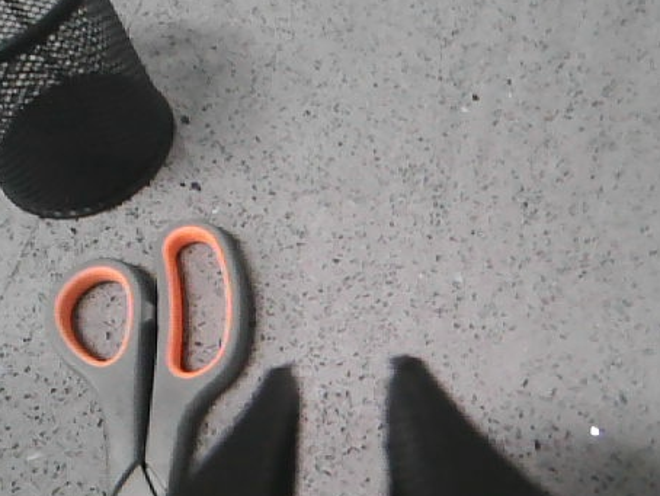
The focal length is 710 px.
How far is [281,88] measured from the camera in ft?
1.100

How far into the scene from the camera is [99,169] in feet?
0.982

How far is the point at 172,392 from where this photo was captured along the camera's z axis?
25.7 centimetres

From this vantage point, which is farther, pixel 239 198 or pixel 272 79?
pixel 272 79

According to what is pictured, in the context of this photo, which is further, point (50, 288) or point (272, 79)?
point (272, 79)

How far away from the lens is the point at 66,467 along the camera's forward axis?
0.852 feet

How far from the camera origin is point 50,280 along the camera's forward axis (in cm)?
30.0

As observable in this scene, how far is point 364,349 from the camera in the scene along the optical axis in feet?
0.866

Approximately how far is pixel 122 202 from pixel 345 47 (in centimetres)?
12.8

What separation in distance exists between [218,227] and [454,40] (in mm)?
145

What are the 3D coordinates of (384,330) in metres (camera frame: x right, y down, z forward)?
(0.020, 0.031, 0.266)

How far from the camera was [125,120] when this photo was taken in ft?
0.968

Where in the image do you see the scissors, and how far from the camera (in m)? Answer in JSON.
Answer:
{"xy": [156, 341], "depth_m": 0.274}

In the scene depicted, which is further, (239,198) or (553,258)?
(239,198)

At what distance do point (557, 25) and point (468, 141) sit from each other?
0.260ft

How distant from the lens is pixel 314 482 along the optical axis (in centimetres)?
24.4

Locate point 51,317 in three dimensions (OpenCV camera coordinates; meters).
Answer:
(-0.107, 0.027, 0.280)

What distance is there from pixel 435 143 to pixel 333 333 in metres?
0.097
